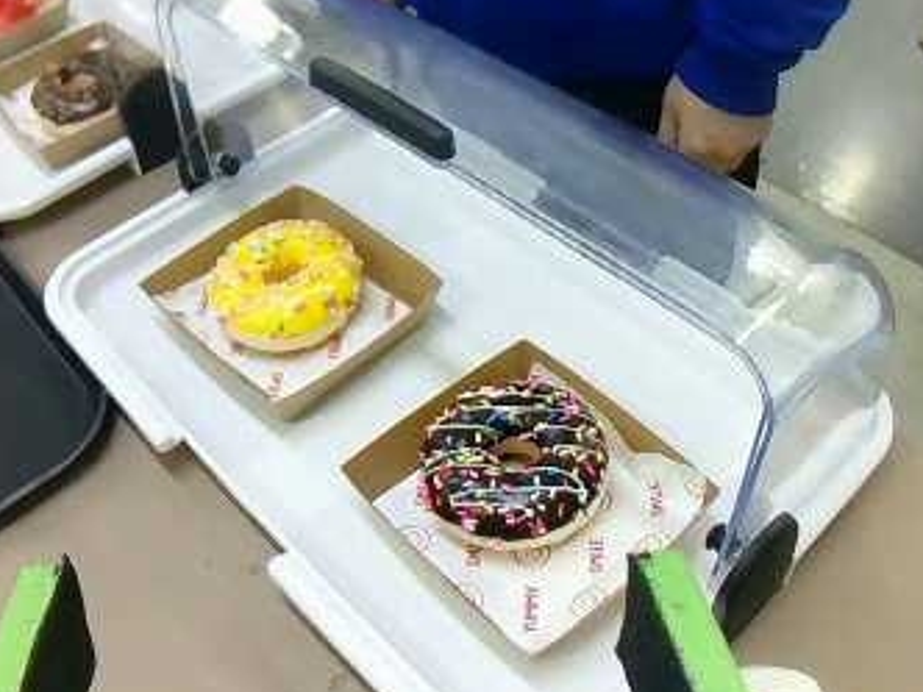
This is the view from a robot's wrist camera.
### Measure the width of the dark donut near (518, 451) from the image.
3.5 inches

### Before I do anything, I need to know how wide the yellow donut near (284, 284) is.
3.6 inches

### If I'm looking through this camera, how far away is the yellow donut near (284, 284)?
23.1 inches

